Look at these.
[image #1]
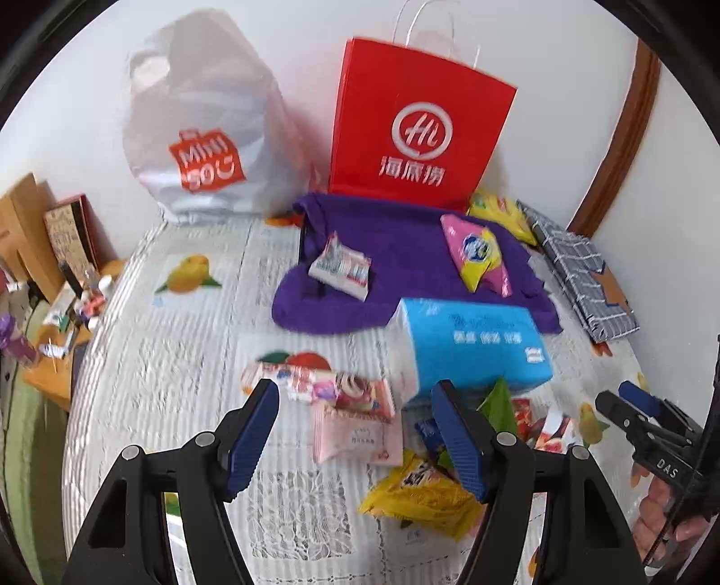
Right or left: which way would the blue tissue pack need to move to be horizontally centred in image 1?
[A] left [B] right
A
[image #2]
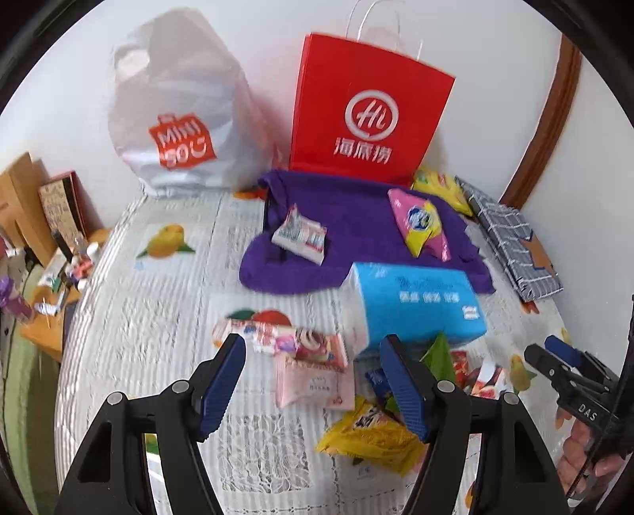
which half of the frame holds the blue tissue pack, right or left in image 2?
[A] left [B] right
B
